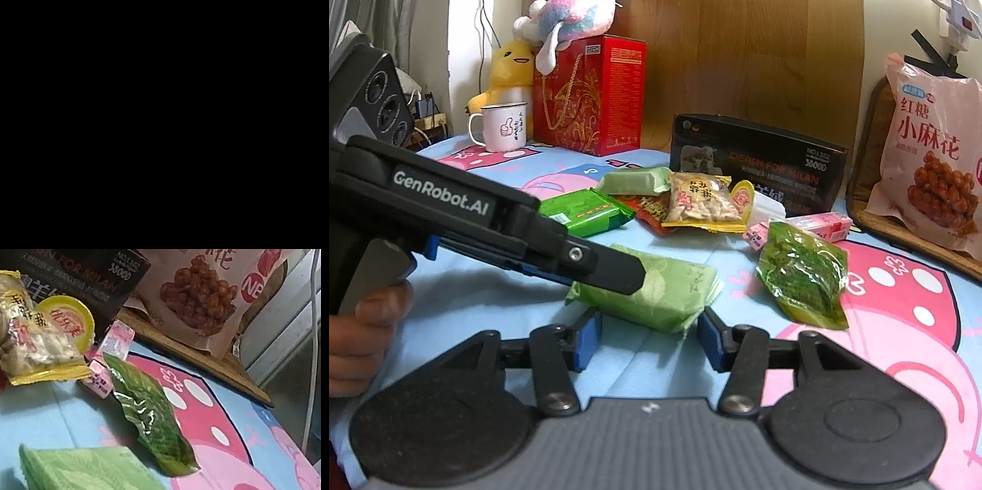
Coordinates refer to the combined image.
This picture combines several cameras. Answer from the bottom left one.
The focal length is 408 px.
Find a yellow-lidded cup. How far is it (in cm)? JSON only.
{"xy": [67, 316], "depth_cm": 25.9}
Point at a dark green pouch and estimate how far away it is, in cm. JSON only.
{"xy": [152, 417], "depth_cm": 26.8}
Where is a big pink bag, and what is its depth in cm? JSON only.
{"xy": [215, 250], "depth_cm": 46.9}
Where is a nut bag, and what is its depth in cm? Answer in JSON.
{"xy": [15, 326], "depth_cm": 21.5}
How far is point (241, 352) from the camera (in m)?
0.774
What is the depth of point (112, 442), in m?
0.247
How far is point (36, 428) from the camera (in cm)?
21.1
